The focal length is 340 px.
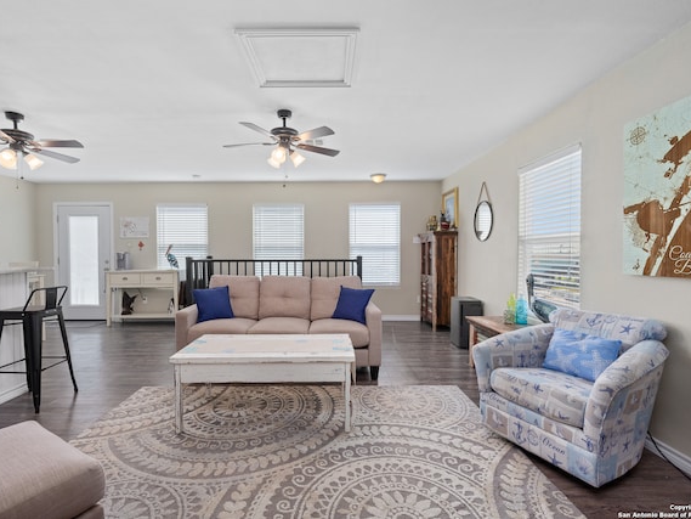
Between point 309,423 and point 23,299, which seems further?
point 23,299

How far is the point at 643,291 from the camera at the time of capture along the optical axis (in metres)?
2.22

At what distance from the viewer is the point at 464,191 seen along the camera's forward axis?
16.7ft

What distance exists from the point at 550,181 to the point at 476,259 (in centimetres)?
170

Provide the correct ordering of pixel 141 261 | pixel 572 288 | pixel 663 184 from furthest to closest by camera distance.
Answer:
pixel 141 261 > pixel 572 288 > pixel 663 184

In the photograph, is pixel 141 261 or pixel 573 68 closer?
pixel 573 68

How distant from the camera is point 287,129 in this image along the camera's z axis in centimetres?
296

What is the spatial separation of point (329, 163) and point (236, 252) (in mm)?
2483

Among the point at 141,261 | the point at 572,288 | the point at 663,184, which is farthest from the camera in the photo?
the point at 141,261

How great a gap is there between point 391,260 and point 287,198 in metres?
2.19

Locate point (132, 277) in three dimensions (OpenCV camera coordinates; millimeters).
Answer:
(-3559, 302, 5551)

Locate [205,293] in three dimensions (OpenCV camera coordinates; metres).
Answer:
(-1.51, 0.36, 3.61)

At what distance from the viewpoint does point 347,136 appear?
12.2 ft

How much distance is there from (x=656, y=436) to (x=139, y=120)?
4.67 meters

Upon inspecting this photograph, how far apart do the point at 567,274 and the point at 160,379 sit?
3.80 m

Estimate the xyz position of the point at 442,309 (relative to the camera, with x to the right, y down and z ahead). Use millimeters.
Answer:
(1494, 770, 5345)

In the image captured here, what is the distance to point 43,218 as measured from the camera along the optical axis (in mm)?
5869

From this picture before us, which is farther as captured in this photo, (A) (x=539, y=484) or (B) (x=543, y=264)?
(B) (x=543, y=264)

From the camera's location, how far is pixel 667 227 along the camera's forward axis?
203 centimetres

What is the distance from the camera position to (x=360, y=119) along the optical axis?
3236 millimetres

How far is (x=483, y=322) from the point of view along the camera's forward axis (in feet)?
11.1

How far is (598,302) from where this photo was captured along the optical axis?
8.44 ft

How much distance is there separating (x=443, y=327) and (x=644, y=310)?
329 centimetres
